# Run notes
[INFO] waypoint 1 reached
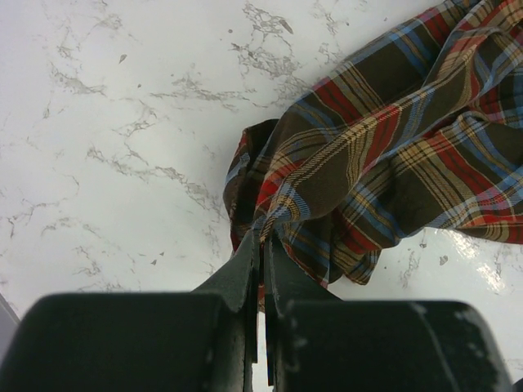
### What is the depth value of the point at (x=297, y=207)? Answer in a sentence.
Relative to the camera, the point at (x=297, y=207) sits at a depth of 0.146 metres.

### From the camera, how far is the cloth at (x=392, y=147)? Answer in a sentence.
In camera coordinates, the cloth at (x=392, y=147) has a depth of 0.197 metres.

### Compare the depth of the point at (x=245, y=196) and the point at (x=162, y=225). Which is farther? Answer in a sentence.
From the camera's viewpoint, the farther of the point at (x=245, y=196) and the point at (x=162, y=225) is the point at (x=162, y=225).

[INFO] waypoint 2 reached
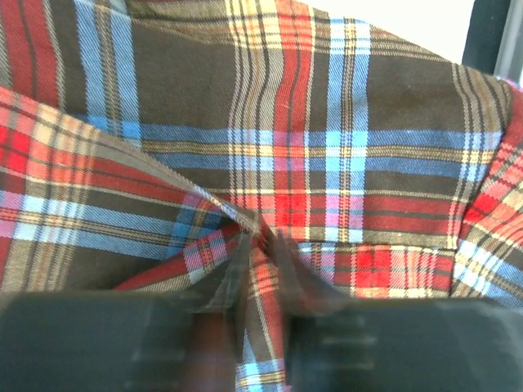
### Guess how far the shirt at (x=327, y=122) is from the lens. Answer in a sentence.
In this image, the depth of the shirt at (x=327, y=122) is roughly 0.159 metres.

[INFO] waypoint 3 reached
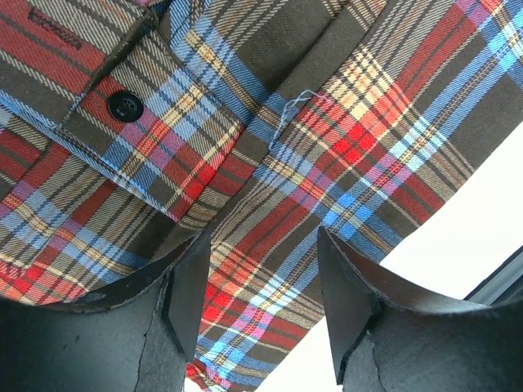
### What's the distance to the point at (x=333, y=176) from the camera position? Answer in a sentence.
From where the picture was taken, the point at (x=333, y=176) is about 0.169 metres away.

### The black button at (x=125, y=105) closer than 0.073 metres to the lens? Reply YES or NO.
NO.

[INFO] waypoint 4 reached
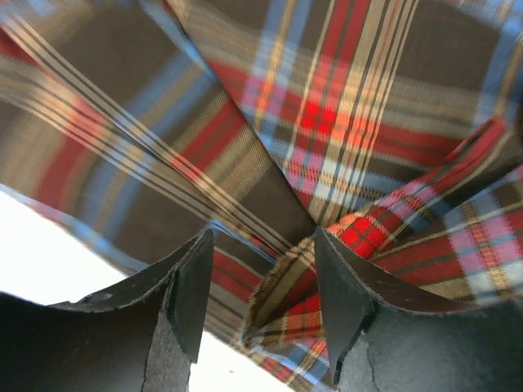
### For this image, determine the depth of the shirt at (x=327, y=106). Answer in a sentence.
In camera coordinates, the shirt at (x=327, y=106) has a depth of 0.170 metres.

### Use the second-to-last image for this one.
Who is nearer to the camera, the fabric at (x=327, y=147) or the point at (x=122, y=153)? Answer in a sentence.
Looking at the fabric at (x=327, y=147) and the point at (x=122, y=153), the camera sits closer to the point at (x=122, y=153).

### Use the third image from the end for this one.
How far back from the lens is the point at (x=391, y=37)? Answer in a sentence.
The point at (x=391, y=37) lies at roughly 0.159 metres from the camera.

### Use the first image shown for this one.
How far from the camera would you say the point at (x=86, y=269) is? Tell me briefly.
The point at (x=86, y=269) sits 0.364 metres from the camera.

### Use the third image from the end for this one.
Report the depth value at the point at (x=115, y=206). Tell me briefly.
The scene depth at the point at (x=115, y=206) is 0.146 metres.

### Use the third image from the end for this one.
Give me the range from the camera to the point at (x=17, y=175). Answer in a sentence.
The camera is separated from the point at (x=17, y=175) by 0.133 metres.

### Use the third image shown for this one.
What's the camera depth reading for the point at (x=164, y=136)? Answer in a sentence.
The range from the camera to the point at (x=164, y=136) is 0.133 metres.

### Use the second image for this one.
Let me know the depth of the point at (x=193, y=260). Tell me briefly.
The scene depth at the point at (x=193, y=260) is 0.150 metres.

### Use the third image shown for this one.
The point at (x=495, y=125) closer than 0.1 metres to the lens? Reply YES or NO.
NO.

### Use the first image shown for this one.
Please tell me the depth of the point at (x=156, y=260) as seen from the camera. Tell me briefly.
The point at (x=156, y=260) sits 0.356 metres from the camera.

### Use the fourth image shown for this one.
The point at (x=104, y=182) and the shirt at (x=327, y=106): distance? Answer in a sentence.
The vector from the point at (x=104, y=182) to the shirt at (x=327, y=106) has a length of 0.128 metres.

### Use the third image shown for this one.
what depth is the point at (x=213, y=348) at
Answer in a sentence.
The point at (x=213, y=348) appears at a camera distance of 0.190 metres.

